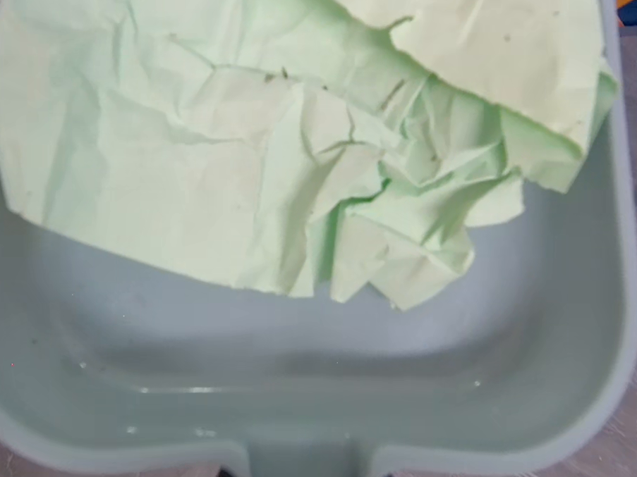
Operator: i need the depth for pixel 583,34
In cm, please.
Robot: I'd estimate 8.6 centimetres.
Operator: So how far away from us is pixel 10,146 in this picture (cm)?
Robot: I'd say 8.2 centimetres.
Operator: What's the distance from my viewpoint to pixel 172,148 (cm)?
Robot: Around 8.9 centimetres.
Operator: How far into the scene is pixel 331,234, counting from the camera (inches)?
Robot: It's roughly 3.8 inches from the lens.
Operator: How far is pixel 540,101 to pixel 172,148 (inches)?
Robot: About 2.7 inches apart.
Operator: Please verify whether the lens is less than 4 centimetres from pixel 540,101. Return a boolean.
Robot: False
